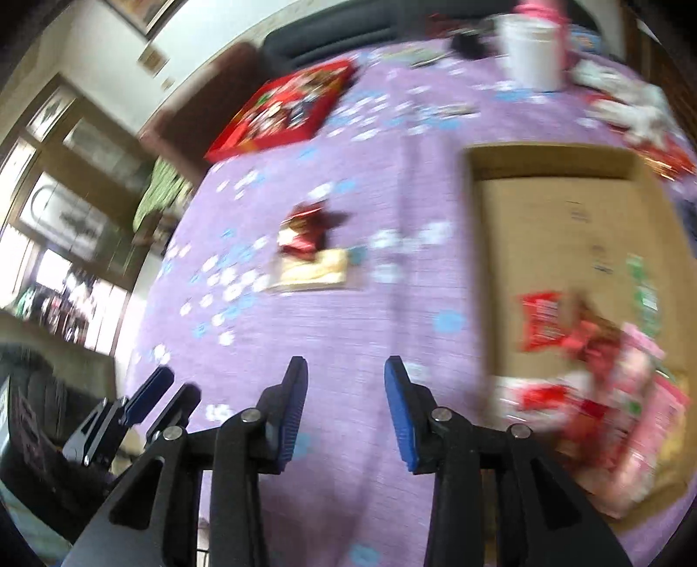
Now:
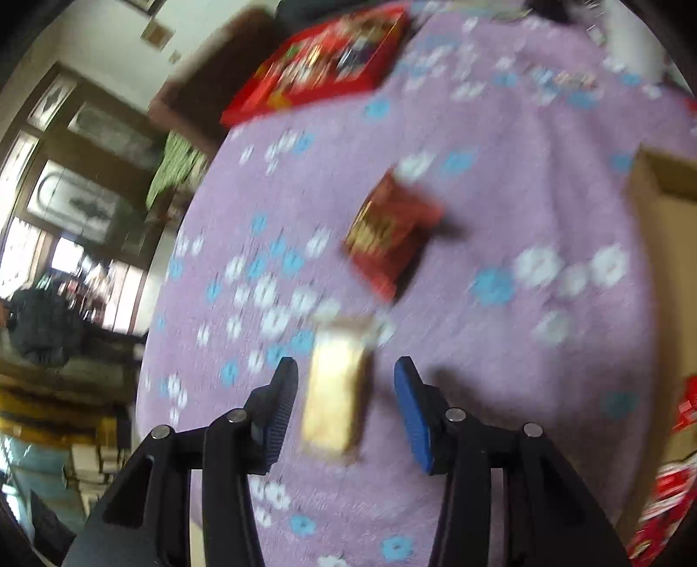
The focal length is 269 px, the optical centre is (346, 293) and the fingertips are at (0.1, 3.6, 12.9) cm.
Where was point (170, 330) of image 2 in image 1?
[162, 310]
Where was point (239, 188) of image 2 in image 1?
[216, 210]
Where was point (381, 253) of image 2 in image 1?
[296, 243]
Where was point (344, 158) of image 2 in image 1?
[283, 188]
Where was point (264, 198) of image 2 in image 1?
[233, 217]
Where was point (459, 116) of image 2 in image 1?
[355, 155]
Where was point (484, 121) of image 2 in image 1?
[370, 156]
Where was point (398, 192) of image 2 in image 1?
[308, 208]
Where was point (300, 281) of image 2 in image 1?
[249, 266]
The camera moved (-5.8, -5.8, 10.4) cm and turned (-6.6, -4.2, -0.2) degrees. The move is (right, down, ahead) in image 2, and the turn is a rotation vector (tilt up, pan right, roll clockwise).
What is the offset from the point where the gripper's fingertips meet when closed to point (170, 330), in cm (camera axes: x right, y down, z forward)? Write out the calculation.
In image 1: (162, 310)
Lens distortion: large, but it has little effect on this depth
Corrected for the turn = (162, 310) rotated by (6.6, 4.2, 0.2) degrees = (190, 278)
Parallax in y = 278 − 330 = -52 px
Pixels from centre = 278 − 293 = -15 px
Depth = (focal length × move down − pixels from centre × move ahead) ÷ parallax = (269 × (-5.8) − (-15) × 10.4) ÷ (-52) = (-1560.2 − (-156)) ÷ (-52) = -1404.2 ÷ (-52) = 27.0 cm
Right of the camera ≈ -21.1 cm
Down from the camera ≈ 4.5 cm
Offset = (right, down, depth) − fingertips = (-21.1, 4.5, 27.0) − (0.1, 3.6, 12.9) = (-21.2, 0.9, 14.1) cm
Between the fingers? no
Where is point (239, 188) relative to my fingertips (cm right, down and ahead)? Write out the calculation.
In image 1: (216, 210)
Lens distortion: too large to triangulate
Depth ≈ 28.2 cm
Right of the camera ≈ -12.6 cm
Down from the camera ≈ -12.4 cm
Offset = (right, down, depth) − fingertips = (-12.6, -12.4, 28.2) − (0.1, 3.6, 12.9) = (-12.7, -16.0, 15.3) cm
Between the fingers? no
